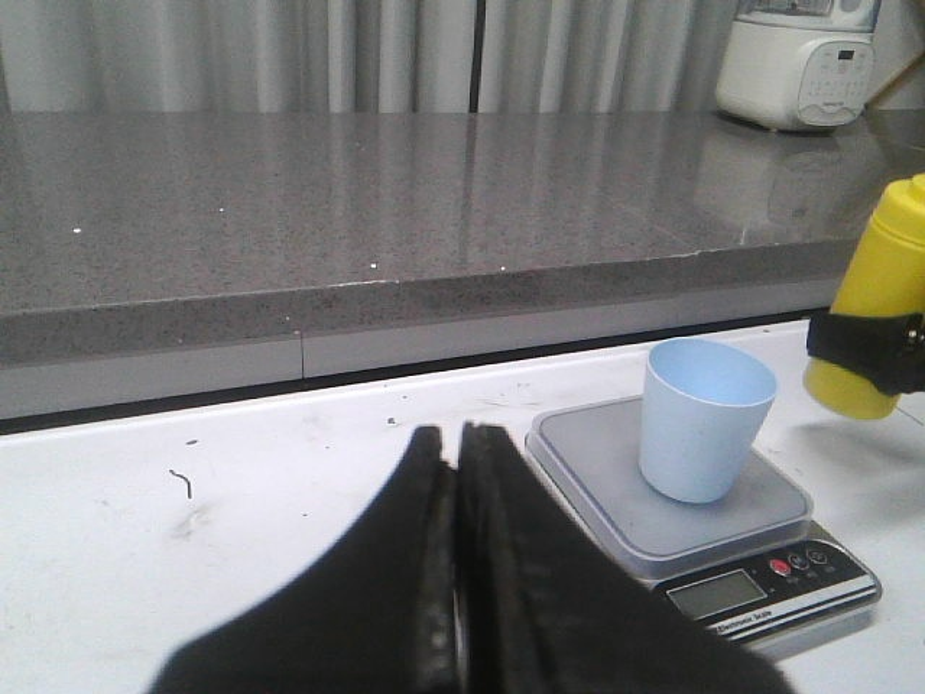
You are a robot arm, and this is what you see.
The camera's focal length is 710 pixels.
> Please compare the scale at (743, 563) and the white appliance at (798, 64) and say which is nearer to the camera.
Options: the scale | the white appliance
the scale
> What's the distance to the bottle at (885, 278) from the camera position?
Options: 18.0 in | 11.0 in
18.0 in
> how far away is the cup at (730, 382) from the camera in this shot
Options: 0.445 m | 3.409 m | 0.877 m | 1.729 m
0.445 m
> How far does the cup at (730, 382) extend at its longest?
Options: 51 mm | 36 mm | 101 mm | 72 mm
101 mm
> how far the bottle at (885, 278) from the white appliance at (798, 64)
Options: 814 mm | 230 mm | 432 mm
814 mm
